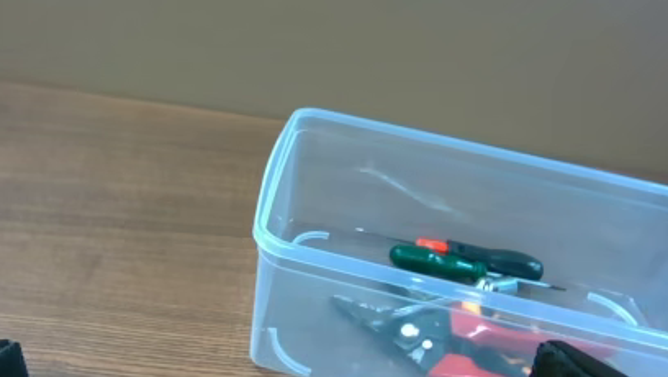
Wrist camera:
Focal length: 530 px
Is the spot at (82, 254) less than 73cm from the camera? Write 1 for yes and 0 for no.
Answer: 1
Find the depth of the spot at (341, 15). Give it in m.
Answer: roughly 0.575m
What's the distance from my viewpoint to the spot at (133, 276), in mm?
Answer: roughly 346mm
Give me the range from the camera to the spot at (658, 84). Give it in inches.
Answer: roughly 26.1in
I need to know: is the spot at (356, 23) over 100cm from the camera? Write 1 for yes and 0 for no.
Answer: 0
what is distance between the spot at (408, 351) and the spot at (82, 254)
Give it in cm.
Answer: roughly 22.5cm
